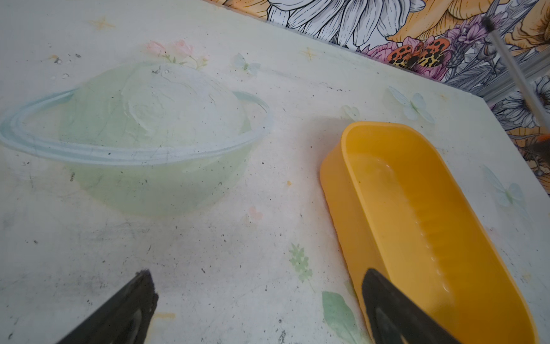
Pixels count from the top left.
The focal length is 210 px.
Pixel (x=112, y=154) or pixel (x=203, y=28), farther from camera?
pixel (x=203, y=28)
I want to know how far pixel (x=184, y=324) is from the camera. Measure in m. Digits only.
0.172
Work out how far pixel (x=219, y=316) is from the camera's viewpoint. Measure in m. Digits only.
0.183
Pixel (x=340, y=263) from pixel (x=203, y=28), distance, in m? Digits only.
0.376
